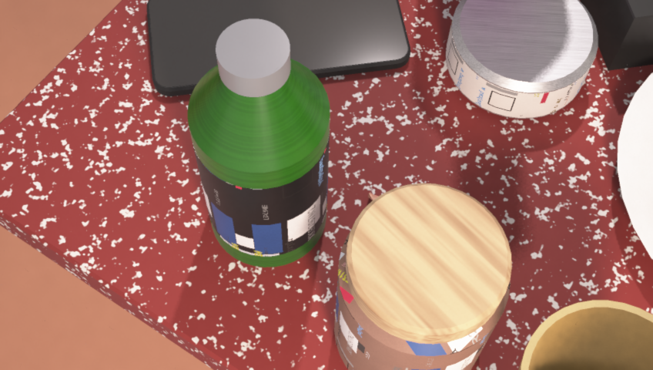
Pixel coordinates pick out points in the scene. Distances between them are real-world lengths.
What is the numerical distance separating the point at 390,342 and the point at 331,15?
246mm

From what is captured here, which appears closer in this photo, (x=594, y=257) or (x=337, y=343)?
(x=337, y=343)

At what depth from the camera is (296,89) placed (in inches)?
14.62

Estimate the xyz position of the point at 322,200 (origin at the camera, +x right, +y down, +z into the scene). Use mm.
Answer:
(-2, 8, 442)

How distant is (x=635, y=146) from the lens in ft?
1.61

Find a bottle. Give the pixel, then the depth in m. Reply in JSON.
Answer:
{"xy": [262, 146], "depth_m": 0.372}

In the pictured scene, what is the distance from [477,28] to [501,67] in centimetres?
3.0

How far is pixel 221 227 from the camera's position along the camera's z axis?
446 mm

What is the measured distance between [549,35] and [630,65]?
0.215 feet

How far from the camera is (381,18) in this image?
541mm

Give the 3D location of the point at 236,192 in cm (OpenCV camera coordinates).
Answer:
(-4.1, 0.3, 39.7)

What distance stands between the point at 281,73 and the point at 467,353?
0.14m

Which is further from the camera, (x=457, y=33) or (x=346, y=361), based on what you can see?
(x=457, y=33)

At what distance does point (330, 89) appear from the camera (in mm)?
525

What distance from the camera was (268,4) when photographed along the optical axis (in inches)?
21.45

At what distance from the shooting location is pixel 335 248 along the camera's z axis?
476mm

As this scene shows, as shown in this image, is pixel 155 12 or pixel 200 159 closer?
pixel 200 159

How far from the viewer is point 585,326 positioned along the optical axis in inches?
14.42
